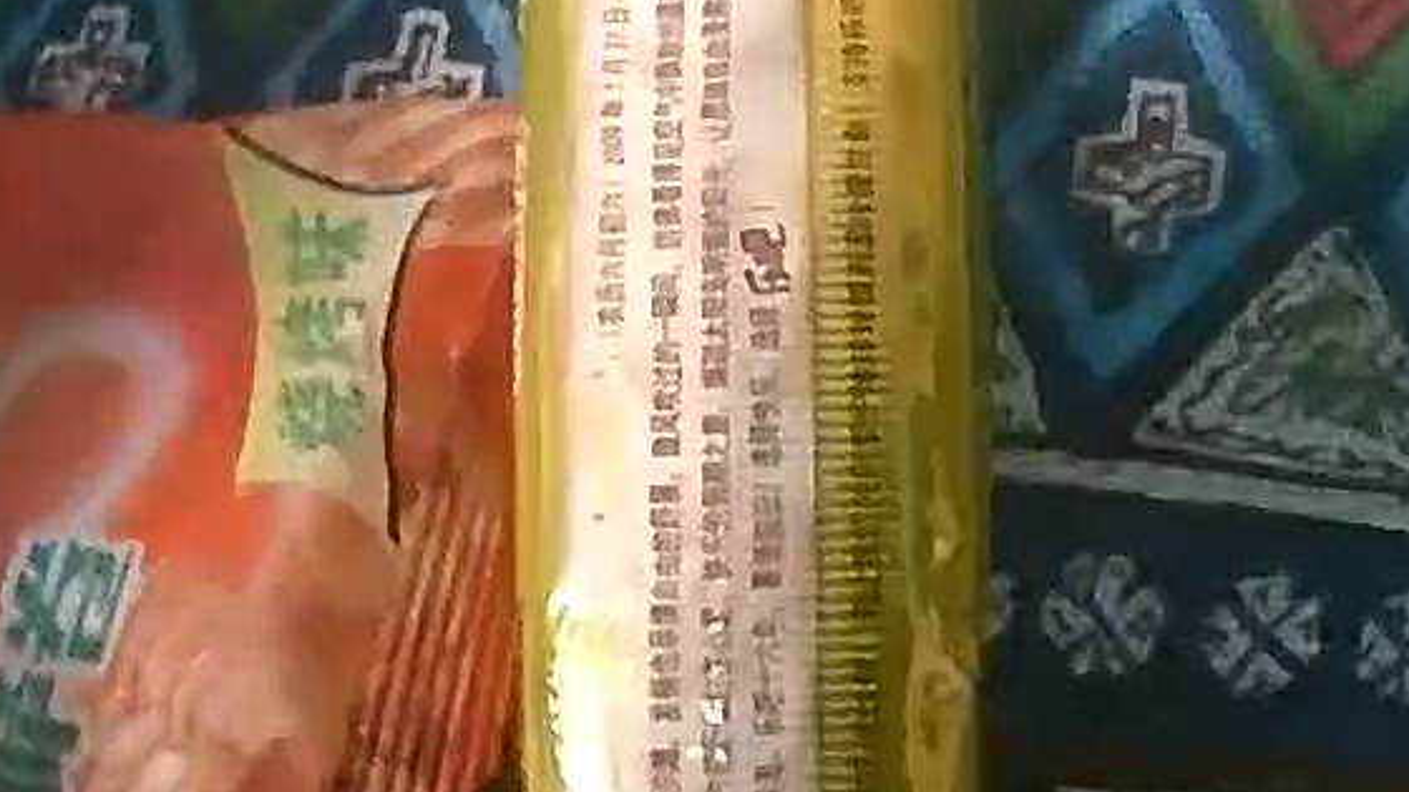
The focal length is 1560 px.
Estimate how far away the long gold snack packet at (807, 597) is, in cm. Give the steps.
True span ≈ 3.0 cm
Endpoints: (524, 597), (982, 597)
Span in pixels = 982 − 524 = 458 px
Depth = focal length × true span ÷ span in pixels = 1560 × 3.0 ÷ 458 = 10.2 cm
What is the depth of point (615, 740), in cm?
9.9
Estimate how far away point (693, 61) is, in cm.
10.6
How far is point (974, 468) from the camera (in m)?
0.104
